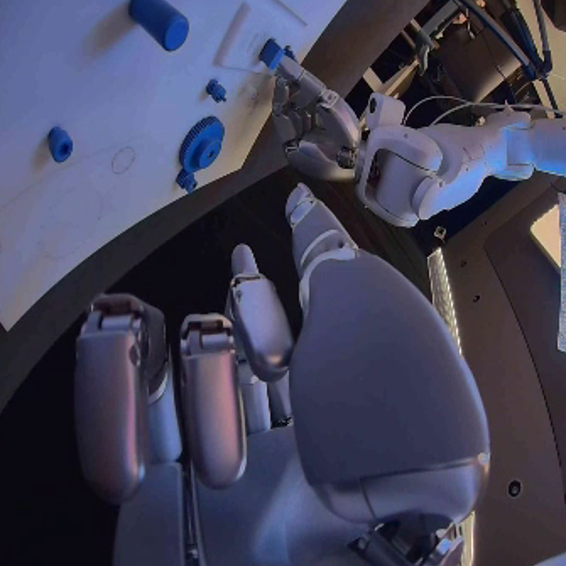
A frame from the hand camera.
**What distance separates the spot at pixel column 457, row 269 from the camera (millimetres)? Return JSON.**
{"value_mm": 2110}

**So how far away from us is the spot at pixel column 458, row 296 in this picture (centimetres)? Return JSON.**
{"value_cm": 189.2}

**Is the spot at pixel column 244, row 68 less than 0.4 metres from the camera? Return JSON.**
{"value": true}

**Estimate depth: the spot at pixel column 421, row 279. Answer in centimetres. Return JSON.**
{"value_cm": 226.0}

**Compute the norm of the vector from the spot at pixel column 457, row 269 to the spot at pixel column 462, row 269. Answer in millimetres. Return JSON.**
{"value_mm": 76}

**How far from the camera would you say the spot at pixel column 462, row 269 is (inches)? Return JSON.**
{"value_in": 80.1}

